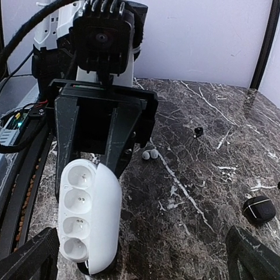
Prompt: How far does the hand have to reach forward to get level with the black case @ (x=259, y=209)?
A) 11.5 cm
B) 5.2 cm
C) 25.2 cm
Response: A)

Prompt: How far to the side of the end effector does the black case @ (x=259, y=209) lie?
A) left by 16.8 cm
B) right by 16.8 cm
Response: B)

